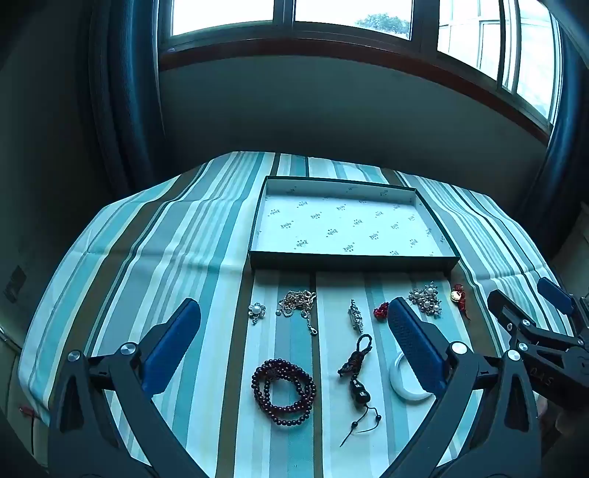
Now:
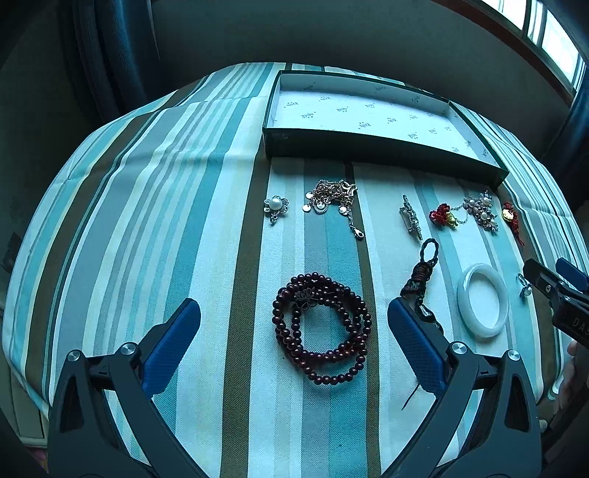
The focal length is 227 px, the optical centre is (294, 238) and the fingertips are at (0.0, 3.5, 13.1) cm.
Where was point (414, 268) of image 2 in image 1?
[351, 355]
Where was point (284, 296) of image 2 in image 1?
[259, 372]
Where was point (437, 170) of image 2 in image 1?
[390, 269]
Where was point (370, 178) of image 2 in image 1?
[328, 285]
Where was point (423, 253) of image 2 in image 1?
[359, 344]
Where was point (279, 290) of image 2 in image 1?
[256, 368]
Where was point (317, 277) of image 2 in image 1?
[281, 361]
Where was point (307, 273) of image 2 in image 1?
[275, 359]
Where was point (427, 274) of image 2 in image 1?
[360, 360]
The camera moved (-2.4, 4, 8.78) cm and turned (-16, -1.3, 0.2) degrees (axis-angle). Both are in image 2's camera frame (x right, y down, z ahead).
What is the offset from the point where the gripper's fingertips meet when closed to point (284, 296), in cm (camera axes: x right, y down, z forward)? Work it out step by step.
In image 1: (259, 372)
Lens distortion: too large to triangulate
Depth by eye ≈ 13.9 cm
Right of the camera = (x − centre x) × depth ÷ focal length = (284 − 294) × 13.9 ÷ 227 = -0.6 cm
Down from the camera = (y − centre y) × depth ÷ focal length = (296 − 238) × 13.9 ÷ 227 = 3.6 cm
Offset = (right, down, depth) − fingertips = (-0.6, 3.6, 13.9) − (0.0, 3.5, 13.1) = (-0.6, 0.1, 0.8) cm
Between the fingers? maybe
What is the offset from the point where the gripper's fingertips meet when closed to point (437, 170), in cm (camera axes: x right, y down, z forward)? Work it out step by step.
In image 1: (390, 269)
Lens distortion: too large to triangulate
Depth by eye ≈ 22.1 cm
Right of the camera ≈ 17.0 cm
Down from the camera ≈ -8.1 cm
Offset = (right, down, depth) − fingertips = (17.0, -8.1, 22.1) − (0.0, 3.5, 13.1) = (17.0, -11.6, 9.0) cm
Between the fingers? no
